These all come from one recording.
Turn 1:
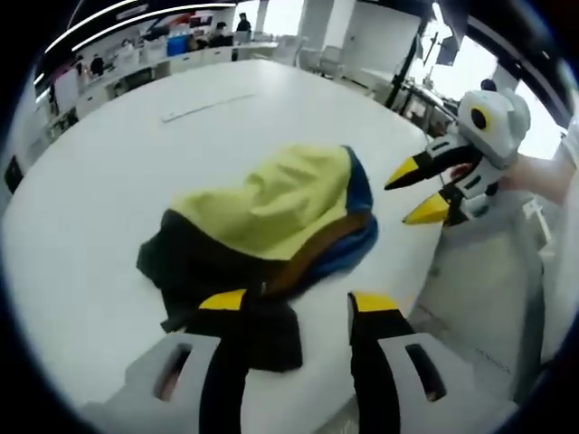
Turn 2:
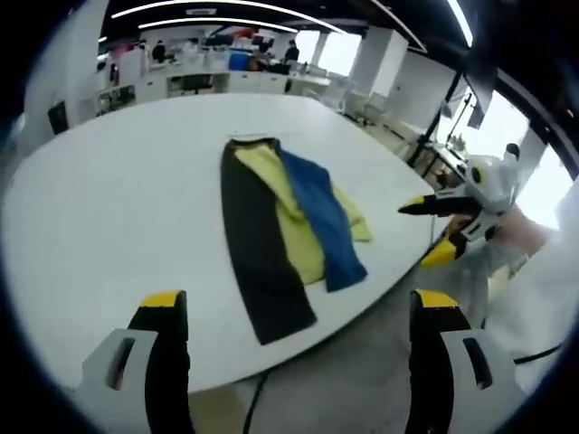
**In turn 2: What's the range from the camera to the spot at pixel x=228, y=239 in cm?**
29.6

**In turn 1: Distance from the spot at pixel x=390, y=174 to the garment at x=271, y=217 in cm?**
27.4

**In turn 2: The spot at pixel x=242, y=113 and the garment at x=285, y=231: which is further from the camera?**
spot at pixel x=242, y=113

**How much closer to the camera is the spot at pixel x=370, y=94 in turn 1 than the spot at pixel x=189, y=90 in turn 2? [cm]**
31.5

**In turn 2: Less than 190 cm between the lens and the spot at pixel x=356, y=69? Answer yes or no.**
no

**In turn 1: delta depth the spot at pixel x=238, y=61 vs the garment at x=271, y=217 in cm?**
64.7

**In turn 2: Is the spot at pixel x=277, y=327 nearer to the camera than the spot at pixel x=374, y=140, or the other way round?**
spot at pixel x=277, y=327

